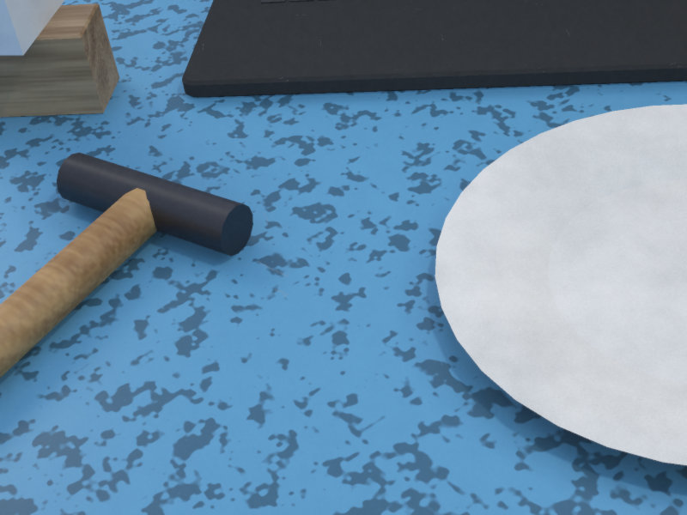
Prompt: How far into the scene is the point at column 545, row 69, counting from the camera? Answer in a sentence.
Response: The point at column 545, row 69 lies at roughly 64.9 cm from the camera.

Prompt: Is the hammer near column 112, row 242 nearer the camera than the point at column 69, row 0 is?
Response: yes

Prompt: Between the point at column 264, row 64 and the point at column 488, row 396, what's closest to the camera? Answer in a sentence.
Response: Comparing how far the point at column 264, row 64 and the point at column 488, row 396 are from the camera, the nearer is the point at column 488, row 396.

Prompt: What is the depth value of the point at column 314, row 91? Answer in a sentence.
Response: Relative to the camera, the point at column 314, row 91 sits at a depth of 67.5 cm.

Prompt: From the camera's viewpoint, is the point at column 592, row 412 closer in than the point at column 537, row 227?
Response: yes

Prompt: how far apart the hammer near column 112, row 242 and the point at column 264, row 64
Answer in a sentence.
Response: From the hammer near column 112, row 242 to the point at column 264, row 64 it is 18.0 cm.

